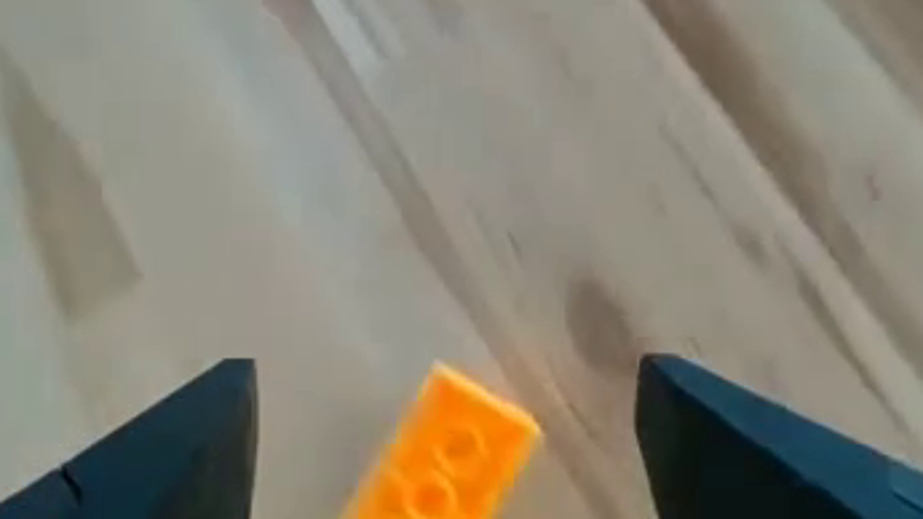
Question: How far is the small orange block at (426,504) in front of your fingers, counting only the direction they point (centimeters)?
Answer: Estimated 9.9 cm.

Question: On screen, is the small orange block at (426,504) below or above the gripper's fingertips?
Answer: The small orange block at (426,504) appears below the gripper's fingertips in the image.

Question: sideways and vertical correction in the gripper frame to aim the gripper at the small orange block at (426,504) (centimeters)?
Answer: It's 0.4 cm to the right and 9.3 cm down.

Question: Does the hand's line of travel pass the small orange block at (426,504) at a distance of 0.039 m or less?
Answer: No.

